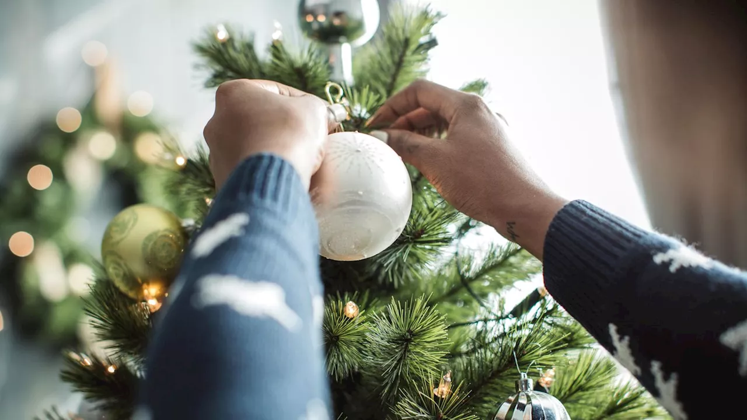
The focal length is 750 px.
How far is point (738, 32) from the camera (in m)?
0.871
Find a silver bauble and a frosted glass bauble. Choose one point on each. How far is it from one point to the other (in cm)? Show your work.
Silver bauble: at (531, 404), depth ≈ 52.1 cm
Frosted glass bauble: at (360, 197), depth ≈ 48.1 cm
Difference in the image plane ≈ 18.6 cm
Depth difference = 52.1 - 48.1 = 4.0 cm
Distance = √(difference in the image plane² + depth difference²) = √(18.6² + 4.0²) = 19.0 cm
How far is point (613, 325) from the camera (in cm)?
44.3
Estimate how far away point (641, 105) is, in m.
0.883
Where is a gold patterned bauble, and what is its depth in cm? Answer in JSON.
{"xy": [143, 249], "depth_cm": 63.3}
